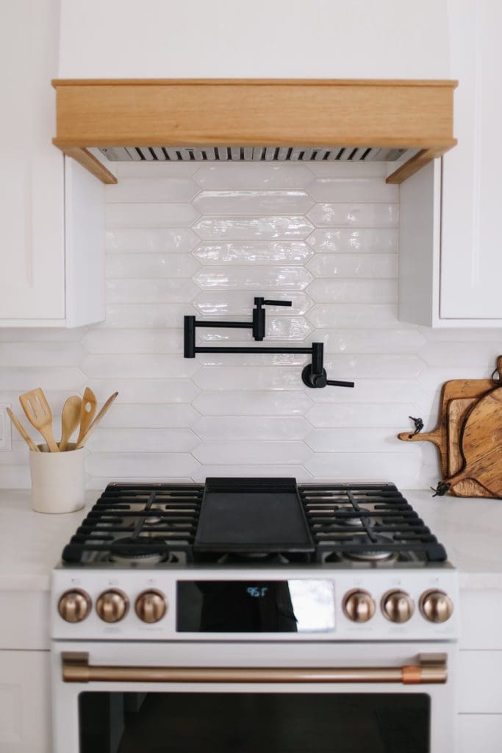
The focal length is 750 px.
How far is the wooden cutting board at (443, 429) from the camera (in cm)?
217.2
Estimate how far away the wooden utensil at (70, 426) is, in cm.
203.7
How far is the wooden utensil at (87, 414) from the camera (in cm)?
204.1
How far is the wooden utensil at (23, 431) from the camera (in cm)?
197.4
